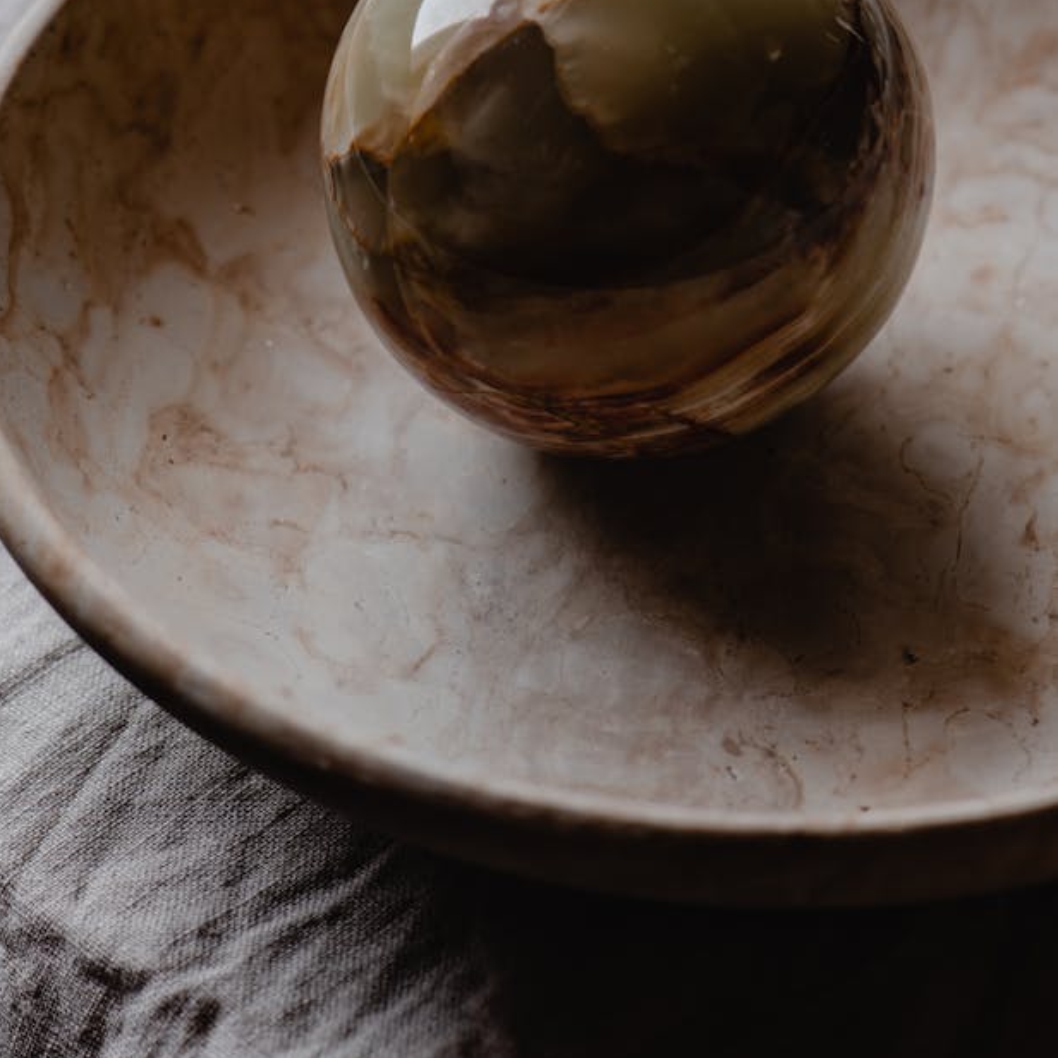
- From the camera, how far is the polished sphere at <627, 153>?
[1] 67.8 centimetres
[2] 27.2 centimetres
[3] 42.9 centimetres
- 3
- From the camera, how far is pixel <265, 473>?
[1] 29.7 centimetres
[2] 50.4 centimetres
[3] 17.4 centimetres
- 2
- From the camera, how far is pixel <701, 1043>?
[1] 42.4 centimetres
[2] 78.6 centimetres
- 1
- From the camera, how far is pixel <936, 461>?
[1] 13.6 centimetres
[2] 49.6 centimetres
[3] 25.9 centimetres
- 2
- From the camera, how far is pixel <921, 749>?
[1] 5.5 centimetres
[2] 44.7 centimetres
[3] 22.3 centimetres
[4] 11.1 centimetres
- 2
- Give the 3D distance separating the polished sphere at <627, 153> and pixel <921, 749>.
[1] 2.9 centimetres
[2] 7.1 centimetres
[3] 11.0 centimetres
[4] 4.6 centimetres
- 3
